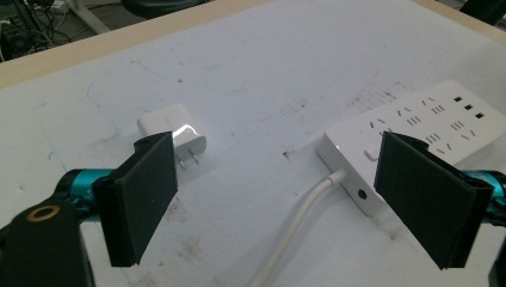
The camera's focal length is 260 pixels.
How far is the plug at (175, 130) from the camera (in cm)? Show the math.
Real span ≈ 5.9 cm
Edge pixels: (153, 112), (202, 152)
Span in the image = √((202 − 153)² + (152 − 112)²) = 63 px
Depth = focal length × real span ÷ span in the image = 260 × 5.9 ÷ 63 = 24.3 cm
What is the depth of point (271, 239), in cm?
20.5
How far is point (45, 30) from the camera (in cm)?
147.4
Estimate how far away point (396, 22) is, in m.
0.47
